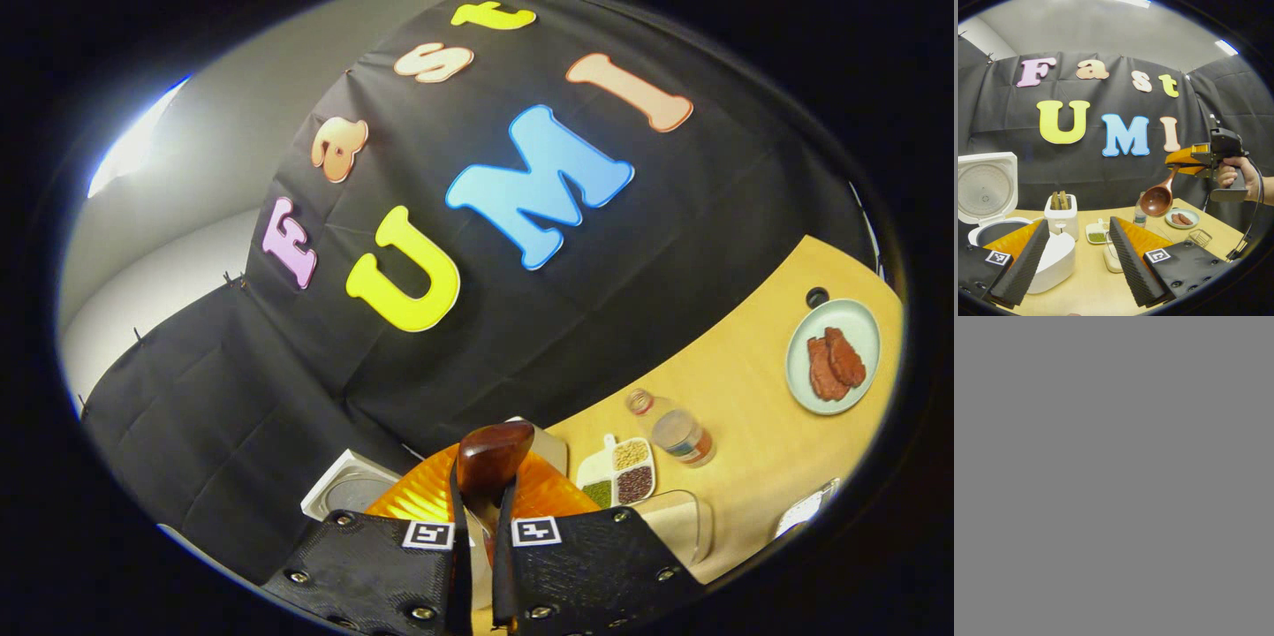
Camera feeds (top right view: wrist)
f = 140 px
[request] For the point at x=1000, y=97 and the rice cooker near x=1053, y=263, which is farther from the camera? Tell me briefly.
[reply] The point at x=1000, y=97, it's more distant.
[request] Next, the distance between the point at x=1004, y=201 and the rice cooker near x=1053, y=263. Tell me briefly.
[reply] Straight line: 13.1 in.
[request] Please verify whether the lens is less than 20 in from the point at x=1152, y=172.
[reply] No.
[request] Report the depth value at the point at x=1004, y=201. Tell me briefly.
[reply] It's 14.1 in away.
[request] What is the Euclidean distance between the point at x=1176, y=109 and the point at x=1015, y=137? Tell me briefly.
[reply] About 51.2 in, straight-line.
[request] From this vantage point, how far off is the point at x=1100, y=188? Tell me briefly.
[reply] Somewhere near 37.5 in.
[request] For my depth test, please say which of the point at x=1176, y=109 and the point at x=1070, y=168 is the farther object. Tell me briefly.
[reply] The point at x=1176, y=109 is the more distant one.
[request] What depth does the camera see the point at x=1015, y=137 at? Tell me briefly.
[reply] Approximately 28.6 in.
